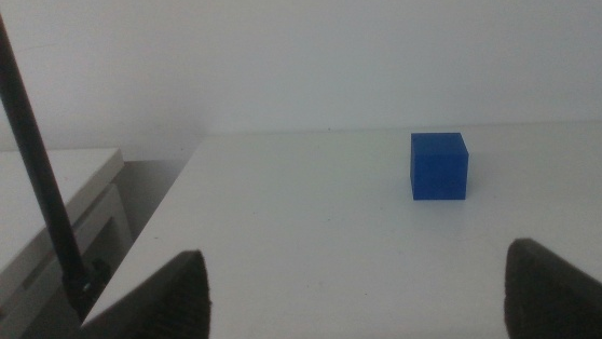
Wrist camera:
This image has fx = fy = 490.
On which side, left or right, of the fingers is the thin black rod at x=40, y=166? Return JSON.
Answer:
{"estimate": "left"}
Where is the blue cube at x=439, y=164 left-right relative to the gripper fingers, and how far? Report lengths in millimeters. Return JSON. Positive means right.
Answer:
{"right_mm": 86}
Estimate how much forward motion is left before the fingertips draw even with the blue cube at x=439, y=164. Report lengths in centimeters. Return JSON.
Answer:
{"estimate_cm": 32.7}
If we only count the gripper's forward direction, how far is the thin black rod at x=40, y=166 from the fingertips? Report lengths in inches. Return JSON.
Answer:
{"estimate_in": 12.2}
